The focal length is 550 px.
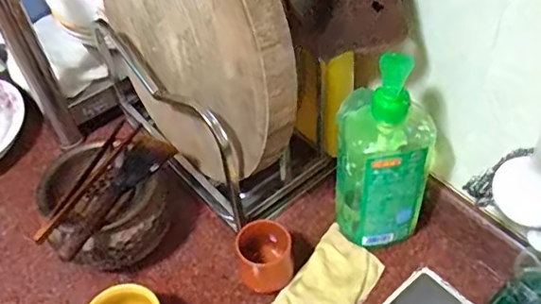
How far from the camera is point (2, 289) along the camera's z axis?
0.65 metres

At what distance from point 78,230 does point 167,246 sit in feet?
0.44

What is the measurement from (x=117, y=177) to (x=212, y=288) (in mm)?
169

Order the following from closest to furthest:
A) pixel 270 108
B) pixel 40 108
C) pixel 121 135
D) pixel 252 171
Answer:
pixel 270 108, pixel 252 171, pixel 121 135, pixel 40 108

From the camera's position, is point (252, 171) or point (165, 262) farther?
point (165, 262)

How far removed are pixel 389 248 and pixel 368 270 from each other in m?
0.04

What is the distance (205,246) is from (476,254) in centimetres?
31.9

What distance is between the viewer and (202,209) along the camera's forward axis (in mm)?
701

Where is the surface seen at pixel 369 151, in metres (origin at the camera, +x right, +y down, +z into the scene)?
(0.095, 0.000, 0.533)

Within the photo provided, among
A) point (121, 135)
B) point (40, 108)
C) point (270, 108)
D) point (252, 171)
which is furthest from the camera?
point (40, 108)

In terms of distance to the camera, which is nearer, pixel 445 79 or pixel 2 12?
pixel 445 79

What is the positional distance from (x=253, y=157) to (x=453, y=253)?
267 mm

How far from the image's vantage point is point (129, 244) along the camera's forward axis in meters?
0.60

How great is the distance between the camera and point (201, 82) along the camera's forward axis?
0.60 meters

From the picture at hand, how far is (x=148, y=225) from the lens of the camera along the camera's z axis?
0.61 metres

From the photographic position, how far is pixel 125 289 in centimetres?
57.2

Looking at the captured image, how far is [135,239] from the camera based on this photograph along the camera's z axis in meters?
0.60

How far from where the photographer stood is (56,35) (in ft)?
2.63

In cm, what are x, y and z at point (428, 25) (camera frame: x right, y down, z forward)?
(15.1, -12.0, 52.5)

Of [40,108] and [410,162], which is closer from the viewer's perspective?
[410,162]

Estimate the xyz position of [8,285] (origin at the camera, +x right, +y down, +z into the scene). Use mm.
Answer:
(-310, 158, 653)

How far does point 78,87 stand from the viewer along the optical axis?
76.1 cm

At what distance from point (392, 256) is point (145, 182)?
0.30 m
